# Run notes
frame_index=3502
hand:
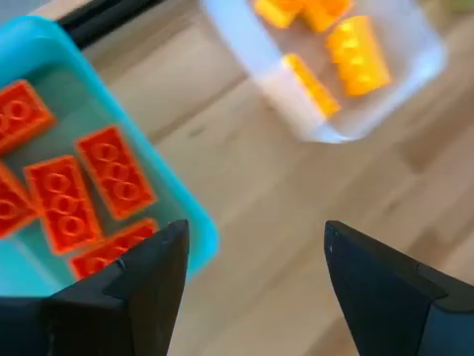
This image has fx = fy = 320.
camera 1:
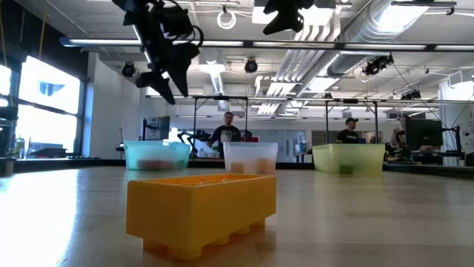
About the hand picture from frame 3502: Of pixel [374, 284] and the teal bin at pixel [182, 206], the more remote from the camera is the teal bin at pixel [182, 206].
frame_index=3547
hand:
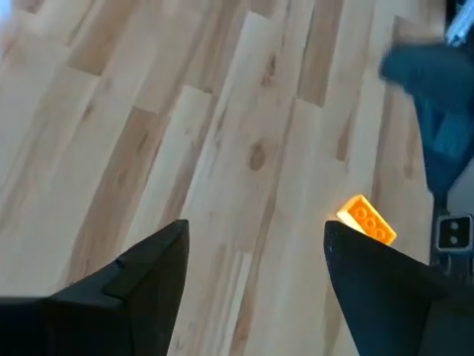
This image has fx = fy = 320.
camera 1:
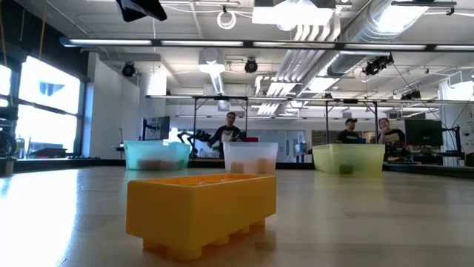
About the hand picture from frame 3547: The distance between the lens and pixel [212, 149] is 36.4 centimeters.
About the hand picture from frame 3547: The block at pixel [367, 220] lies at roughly 37.9 centimeters from the camera.
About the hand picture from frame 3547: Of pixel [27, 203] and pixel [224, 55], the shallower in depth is pixel [27, 203].
